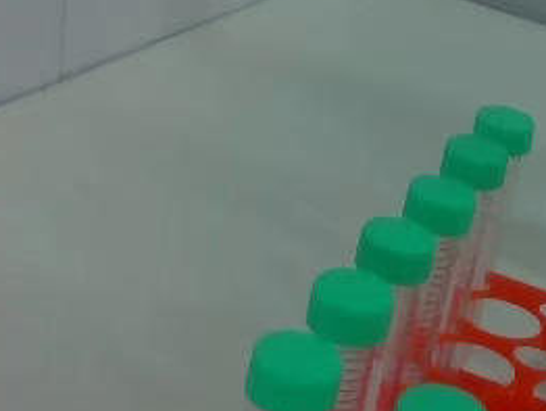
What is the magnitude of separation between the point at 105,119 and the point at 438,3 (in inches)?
13.96

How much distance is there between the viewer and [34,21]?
64.8cm

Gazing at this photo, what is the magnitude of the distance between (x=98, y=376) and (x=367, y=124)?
0.290 metres

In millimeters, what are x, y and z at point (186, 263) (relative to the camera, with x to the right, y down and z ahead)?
(-36, 25, 541)

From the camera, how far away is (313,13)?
85.7 cm

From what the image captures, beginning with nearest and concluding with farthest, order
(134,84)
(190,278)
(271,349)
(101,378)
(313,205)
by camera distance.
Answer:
1. (271,349)
2. (101,378)
3. (190,278)
4. (313,205)
5. (134,84)

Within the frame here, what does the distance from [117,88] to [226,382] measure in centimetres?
26.5

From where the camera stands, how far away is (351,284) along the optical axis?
30.7cm

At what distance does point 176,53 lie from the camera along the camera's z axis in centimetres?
75.3

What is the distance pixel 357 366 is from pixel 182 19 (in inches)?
19.40

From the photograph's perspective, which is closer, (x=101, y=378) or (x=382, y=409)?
(x=382, y=409)

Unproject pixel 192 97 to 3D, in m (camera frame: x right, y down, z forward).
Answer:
(-0.043, -0.058, 0.697)

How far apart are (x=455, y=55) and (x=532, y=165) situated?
0.530 feet

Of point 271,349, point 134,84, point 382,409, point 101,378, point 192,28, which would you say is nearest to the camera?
point 271,349

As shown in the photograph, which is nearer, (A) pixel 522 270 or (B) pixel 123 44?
(A) pixel 522 270

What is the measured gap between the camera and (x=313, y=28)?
83.1cm

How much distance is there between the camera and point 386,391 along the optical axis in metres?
0.357

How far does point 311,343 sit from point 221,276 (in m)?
0.257

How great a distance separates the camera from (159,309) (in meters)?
0.506

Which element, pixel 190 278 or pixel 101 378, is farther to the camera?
pixel 190 278

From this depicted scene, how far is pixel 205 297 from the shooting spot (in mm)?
519

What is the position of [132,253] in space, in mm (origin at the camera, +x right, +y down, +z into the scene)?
(-59, 20, 541)

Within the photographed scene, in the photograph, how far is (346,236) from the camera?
58.5 centimetres
